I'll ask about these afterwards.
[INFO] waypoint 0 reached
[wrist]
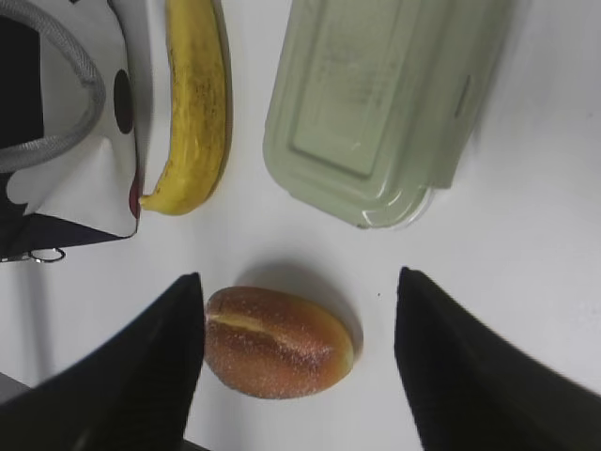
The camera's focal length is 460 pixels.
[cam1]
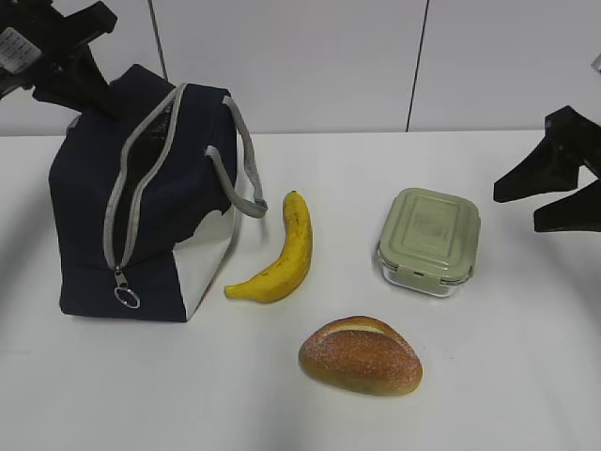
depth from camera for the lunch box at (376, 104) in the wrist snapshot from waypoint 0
21.5 centimetres.
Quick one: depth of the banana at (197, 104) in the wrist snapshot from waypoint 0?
33.3 centimetres.
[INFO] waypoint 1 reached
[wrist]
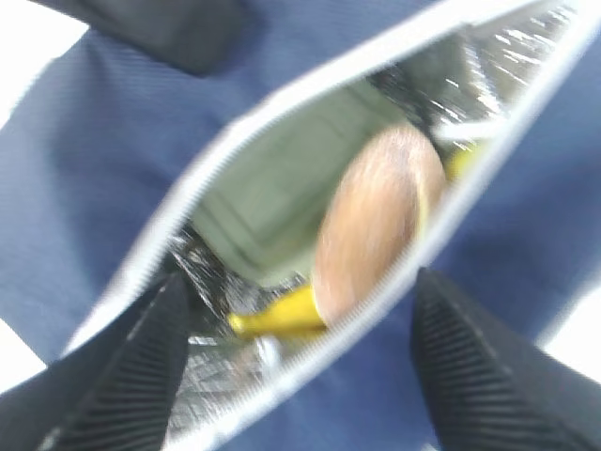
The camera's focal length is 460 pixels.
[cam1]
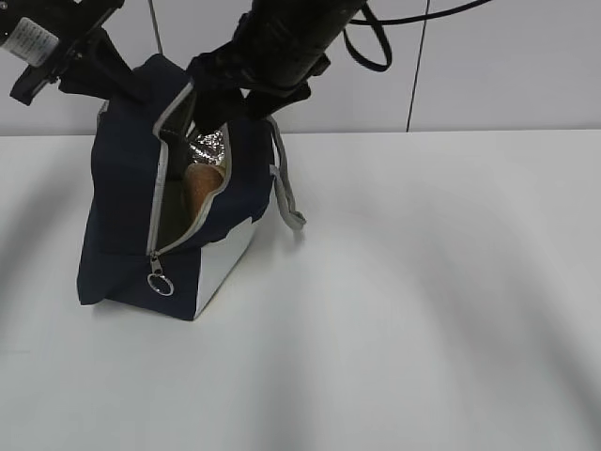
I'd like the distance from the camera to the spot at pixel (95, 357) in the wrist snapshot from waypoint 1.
8.0 centimetres.
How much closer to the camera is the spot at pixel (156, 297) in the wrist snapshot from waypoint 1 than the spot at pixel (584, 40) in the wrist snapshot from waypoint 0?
11.1 centimetres.
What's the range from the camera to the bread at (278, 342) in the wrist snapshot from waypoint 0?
27.7 centimetres.
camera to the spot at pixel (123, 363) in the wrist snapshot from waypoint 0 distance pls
7.8 centimetres.
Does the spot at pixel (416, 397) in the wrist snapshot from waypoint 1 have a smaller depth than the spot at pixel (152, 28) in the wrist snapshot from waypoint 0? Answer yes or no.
Yes.
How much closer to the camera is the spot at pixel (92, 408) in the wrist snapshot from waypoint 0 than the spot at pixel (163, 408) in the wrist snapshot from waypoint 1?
3.6 centimetres.
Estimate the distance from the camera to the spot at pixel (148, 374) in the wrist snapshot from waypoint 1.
9.1 centimetres.
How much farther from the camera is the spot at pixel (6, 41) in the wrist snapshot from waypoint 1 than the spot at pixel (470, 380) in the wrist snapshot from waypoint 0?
35.0 centimetres.
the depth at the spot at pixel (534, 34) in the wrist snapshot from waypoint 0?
22.6 centimetres.
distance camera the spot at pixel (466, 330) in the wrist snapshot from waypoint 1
8.9 centimetres.
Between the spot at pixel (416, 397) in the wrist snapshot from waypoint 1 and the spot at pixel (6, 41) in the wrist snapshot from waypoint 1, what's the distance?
46.6 centimetres.
